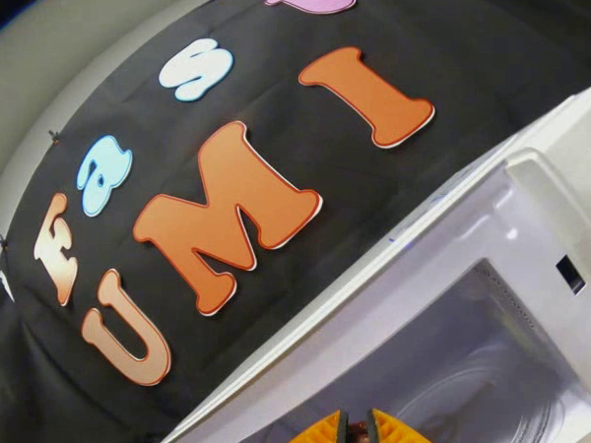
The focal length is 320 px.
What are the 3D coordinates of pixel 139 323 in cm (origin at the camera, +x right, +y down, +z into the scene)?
(-37.8, 24.7, 64.2)

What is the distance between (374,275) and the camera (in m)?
0.119

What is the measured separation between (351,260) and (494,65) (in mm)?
583

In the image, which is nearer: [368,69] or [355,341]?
[355,341]

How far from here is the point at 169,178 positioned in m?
0.659

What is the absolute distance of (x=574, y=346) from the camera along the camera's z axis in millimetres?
95

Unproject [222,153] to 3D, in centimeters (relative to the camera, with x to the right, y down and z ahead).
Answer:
(-15.3, -16.2, 62.8)

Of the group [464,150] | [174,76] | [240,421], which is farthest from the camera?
[174,76]

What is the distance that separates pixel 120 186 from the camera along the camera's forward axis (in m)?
0.704

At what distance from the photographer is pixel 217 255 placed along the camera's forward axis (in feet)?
1.983

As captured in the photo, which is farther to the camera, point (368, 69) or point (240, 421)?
point (368, 69)

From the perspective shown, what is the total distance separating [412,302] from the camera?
0.380 feet

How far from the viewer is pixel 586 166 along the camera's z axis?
0.265ft

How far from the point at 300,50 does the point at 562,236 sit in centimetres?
70.6

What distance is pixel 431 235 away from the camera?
0.114 m

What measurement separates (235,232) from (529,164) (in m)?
0.545

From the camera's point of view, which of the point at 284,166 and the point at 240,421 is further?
the point at 284,166

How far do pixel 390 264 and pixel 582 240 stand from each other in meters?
0.083

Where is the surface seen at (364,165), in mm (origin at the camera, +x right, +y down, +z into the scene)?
(121, -116, 551)

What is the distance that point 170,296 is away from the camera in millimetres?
629

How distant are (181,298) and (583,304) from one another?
0.662 metres

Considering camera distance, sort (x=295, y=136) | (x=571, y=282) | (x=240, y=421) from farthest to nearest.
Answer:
(x=295, y=136), (x=240, y=421), (x=571, y=282)

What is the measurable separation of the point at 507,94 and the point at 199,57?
28.77 inches
